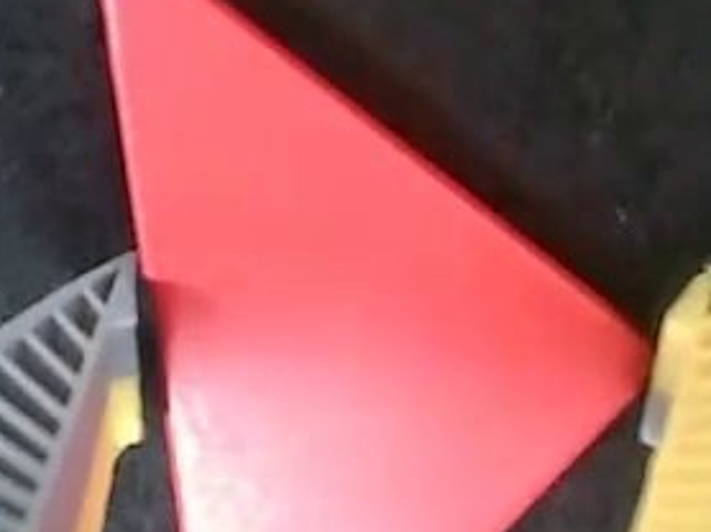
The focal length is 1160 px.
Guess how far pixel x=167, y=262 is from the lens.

4.3 inches

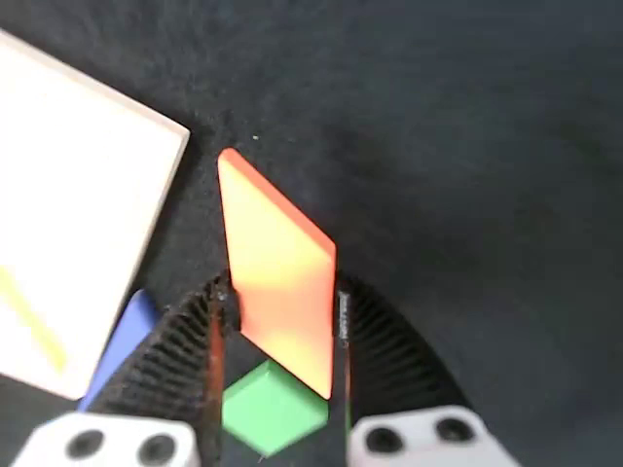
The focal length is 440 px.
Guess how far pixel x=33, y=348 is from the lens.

6.8 inches

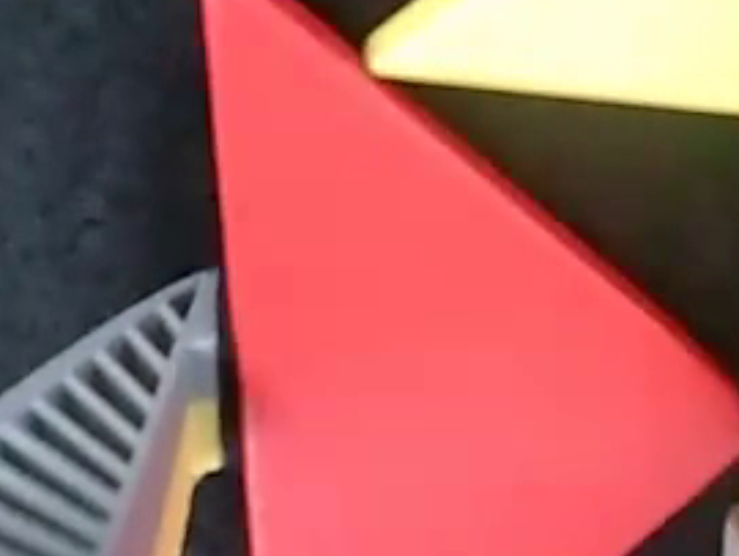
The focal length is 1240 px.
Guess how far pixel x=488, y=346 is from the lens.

4.2 inches

